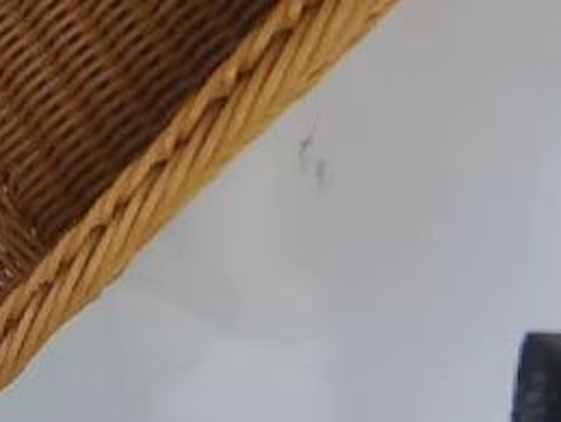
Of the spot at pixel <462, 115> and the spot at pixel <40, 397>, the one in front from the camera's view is the spot at pixel <462, 115>.
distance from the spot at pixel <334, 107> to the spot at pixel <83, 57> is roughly 8.9 cm
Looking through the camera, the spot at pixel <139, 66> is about 34.2 cm away.
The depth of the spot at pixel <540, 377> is 11.9 cm.
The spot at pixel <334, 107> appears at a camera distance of 31.7 cm.
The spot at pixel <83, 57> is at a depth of 35.2 cm.
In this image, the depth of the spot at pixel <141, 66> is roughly 34.1 cm.
